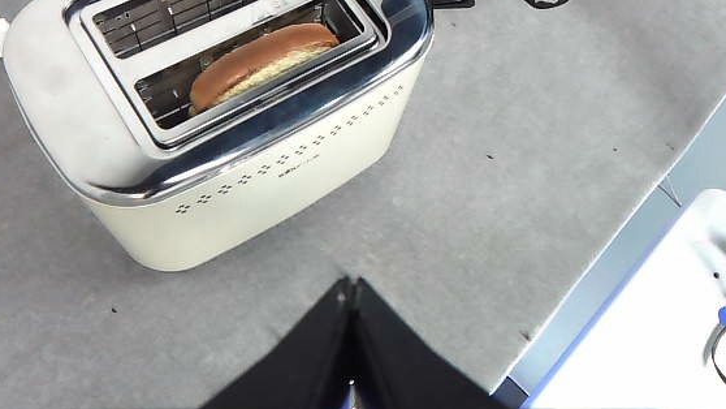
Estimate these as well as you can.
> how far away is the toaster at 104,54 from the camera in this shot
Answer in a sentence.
The depth is 34.3 cm.
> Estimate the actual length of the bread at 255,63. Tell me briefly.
Best guess, 9.7 cm.
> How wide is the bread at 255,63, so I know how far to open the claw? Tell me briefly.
2.2 cm
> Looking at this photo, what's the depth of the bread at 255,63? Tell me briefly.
Maybe 33.8 cm.
